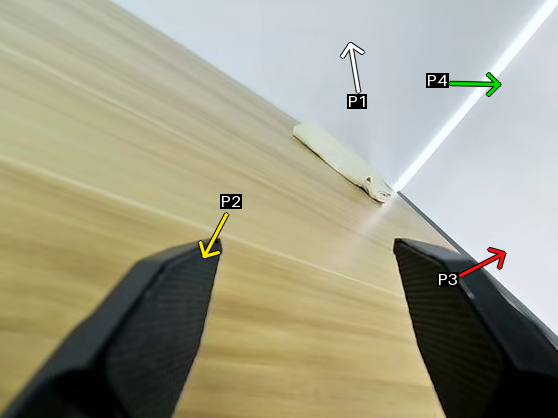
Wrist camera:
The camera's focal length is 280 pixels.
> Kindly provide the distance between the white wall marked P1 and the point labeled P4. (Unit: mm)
Approximately 444 mm.
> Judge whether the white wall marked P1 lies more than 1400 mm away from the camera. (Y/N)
N.
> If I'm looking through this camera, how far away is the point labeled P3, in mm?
Approximately 640 mm.
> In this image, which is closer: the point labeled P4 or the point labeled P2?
The point labeled P2.
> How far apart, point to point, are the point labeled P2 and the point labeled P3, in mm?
Approximately 779 mm.
